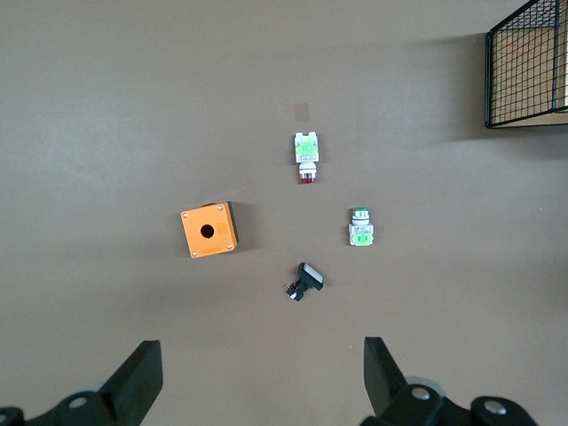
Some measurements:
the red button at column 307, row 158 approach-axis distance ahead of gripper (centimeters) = 41.6
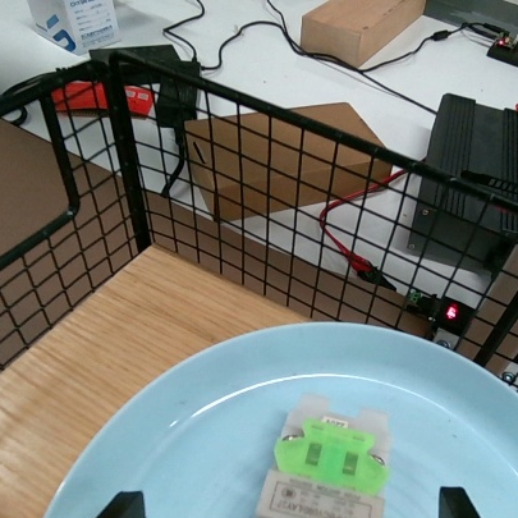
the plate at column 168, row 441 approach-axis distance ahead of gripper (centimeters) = 1.4
